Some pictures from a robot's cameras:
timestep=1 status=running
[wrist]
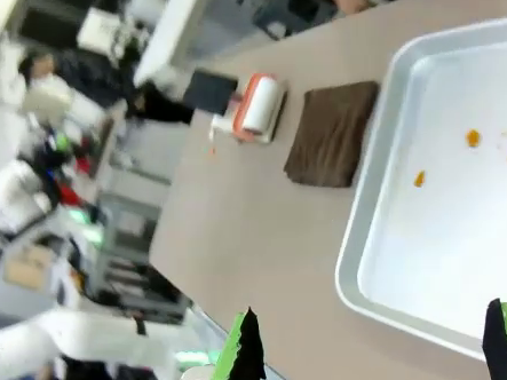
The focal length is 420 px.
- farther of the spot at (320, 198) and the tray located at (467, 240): the spot at (320, 198)
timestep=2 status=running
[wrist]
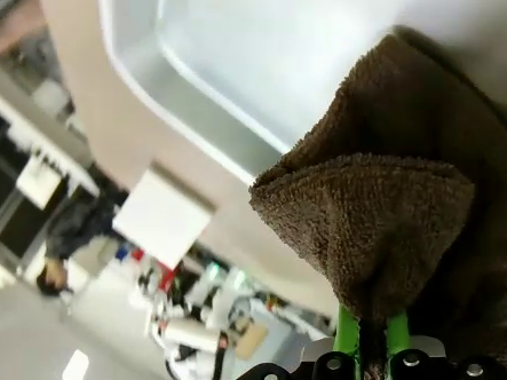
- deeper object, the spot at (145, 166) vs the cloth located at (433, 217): the spot at (145, 166)
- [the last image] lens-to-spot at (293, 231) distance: 5.1 inches
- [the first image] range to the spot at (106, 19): 185.1 inches
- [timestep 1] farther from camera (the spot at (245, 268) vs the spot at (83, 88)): the spot at (83, 88)
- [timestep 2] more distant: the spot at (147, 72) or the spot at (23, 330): the spot at (23, 330)
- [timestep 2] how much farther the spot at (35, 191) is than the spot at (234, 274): 87.0 inches
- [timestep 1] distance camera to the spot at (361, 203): 19.6 inches
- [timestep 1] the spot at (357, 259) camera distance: 19.3 inches
